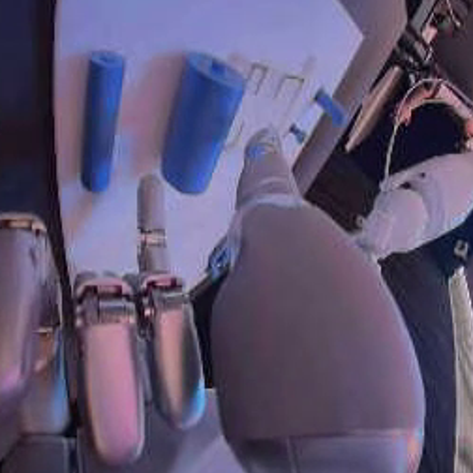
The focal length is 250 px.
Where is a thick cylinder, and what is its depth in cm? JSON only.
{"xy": [203, 122], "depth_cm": 12.3}
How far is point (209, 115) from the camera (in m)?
0.121
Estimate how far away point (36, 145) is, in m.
0.091
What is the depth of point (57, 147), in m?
0.098
